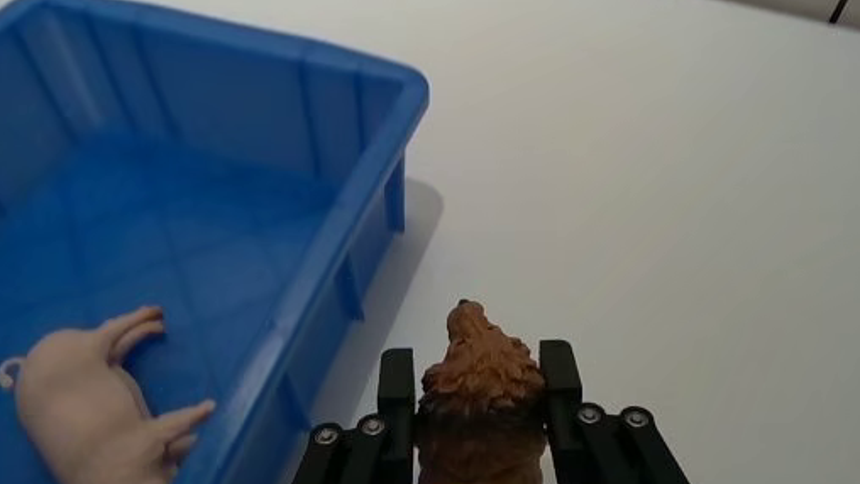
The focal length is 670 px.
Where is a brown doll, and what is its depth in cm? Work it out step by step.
Location: (481, 439)
Endpoints: (420, 406), (539, 406)
Size in the image = 539 - 420 = 119 px
Actual size: about 2.8 cm
Depth = focal length * actual size / size in the image = 670 * 2.8 / 119 = 15.8 cm
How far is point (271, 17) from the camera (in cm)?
39.8
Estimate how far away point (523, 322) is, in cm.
26.7
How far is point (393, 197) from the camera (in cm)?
27.0
